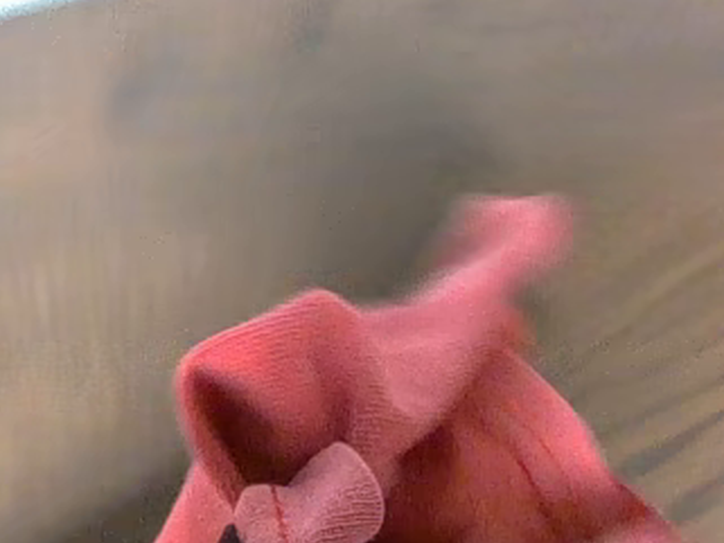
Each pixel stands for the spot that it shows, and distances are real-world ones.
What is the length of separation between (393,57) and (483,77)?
0.05m

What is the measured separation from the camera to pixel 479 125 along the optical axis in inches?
14.33

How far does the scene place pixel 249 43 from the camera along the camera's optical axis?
384mm

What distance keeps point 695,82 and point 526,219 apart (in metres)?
0.11

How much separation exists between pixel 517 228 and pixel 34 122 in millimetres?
247

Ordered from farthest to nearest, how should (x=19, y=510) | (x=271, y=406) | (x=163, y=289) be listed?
1. (x=163, y=289)
2. (x=19, y=510)
3. (x=271, y=406)

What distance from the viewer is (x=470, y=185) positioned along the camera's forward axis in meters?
0.35

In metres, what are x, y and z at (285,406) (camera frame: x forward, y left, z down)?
(0.135, 0.015, 0.025)

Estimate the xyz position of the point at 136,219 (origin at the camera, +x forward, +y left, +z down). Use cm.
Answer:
(34.5, 10.9, -2.5)

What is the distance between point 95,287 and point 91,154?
73 millimetres

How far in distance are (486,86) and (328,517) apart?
31.7 centimetres

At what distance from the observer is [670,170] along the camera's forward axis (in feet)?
1.16

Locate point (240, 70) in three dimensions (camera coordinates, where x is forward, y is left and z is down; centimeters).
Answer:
(37.7, 6.4, -10.3)

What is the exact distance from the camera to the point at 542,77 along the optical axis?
0.37m

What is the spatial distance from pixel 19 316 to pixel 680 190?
1.014 feet

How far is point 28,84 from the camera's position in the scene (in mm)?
376

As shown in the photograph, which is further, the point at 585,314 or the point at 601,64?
the point at 601,64

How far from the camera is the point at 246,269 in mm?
335

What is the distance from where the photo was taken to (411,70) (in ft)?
1.24

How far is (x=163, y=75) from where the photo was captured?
37.7 cm

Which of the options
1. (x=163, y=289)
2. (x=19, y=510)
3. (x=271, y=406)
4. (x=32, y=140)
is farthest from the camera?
(x=32, y=140)

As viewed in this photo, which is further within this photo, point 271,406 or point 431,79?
point 431,79

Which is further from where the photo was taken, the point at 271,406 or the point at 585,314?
the point at 585,314
